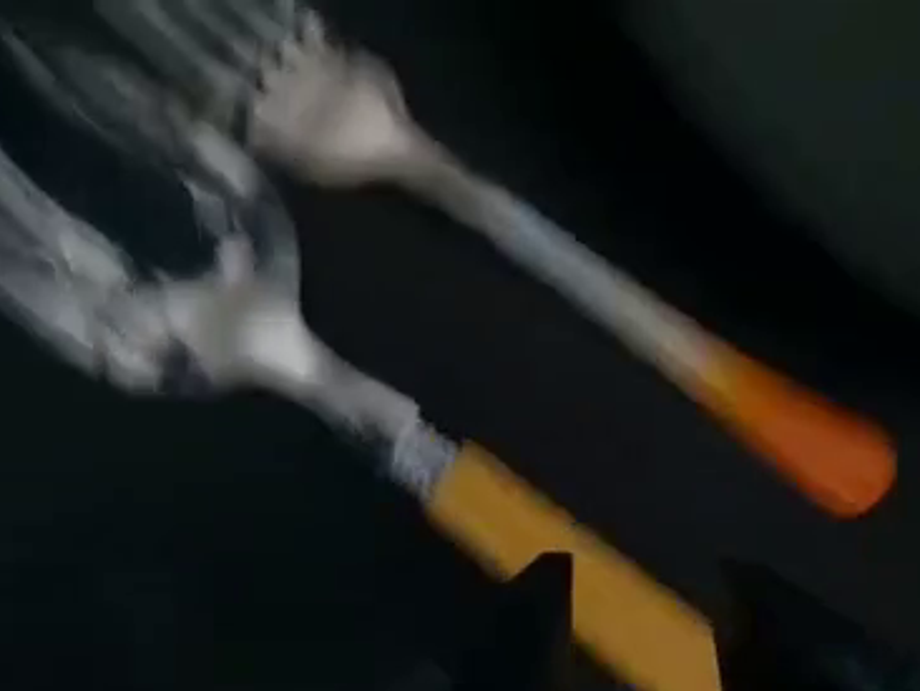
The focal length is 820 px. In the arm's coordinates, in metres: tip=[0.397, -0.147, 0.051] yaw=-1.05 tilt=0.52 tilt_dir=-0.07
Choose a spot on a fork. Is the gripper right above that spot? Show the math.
Fork: at (292, 89)
Where the gripper would land: (557, 578)
Offset right in the image ≈ -0.050 m
Offset up in the image ≈ 0.085 m
Image right, in the arm's axes = (cos(yaw), sin(yaw)) = (cos(-1.05), sin(-1.05)) = (0.498, -0.867)
Image up, in the arm's axes = (-sin(yaw), cos(yaw)) = (0.867, 0.498)
Move = offset right * image right + offset up * image up = -0.050 * (0.498, -0.867) + 0.085 * (0.867, 0.498) = (0.049, 0.086) m
New position = tip + move = (0.397, -0.147) + (0.049, 0.086) = (0.446, -0.061) m
Length of the move = sqrt(0.049^2 + 0.086^2) = 0.099 m
Lined up (within 0.02 m)? 0.099 >= 0.02, so no
